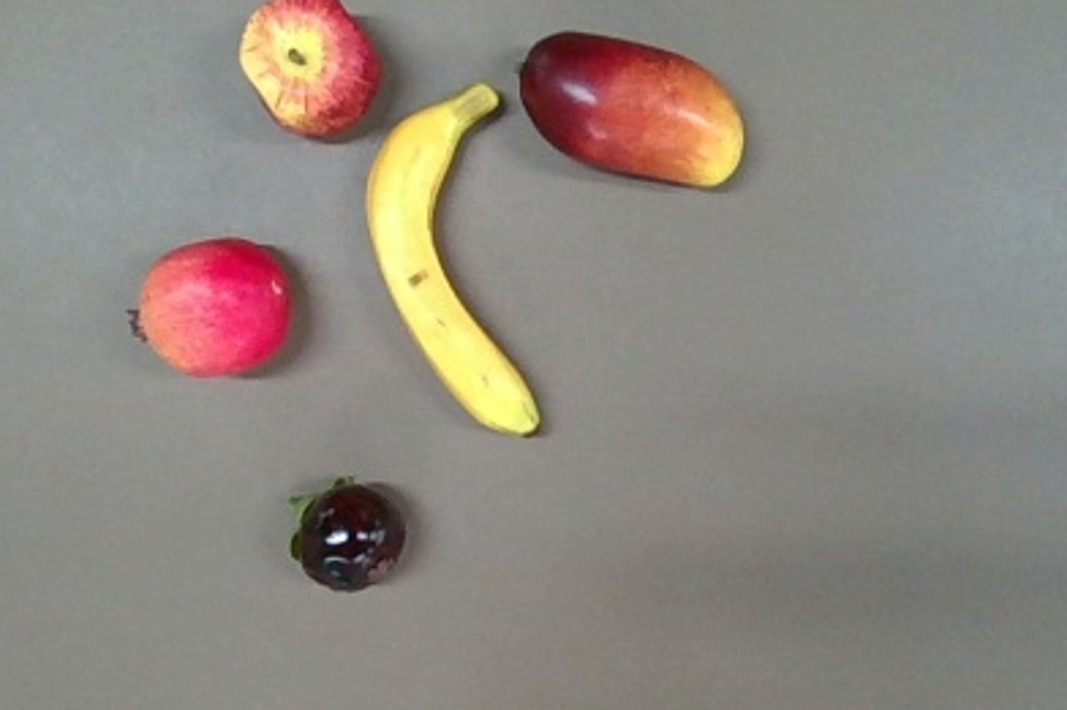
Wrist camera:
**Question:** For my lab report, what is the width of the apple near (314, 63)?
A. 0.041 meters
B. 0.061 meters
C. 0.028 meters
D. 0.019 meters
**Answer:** B

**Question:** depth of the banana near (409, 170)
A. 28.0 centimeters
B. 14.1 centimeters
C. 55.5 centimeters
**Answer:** C

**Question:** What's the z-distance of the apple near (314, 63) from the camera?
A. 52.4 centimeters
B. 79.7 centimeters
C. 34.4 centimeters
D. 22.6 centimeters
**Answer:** A

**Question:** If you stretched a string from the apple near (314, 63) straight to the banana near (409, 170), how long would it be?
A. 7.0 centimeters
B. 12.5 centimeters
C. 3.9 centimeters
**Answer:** A

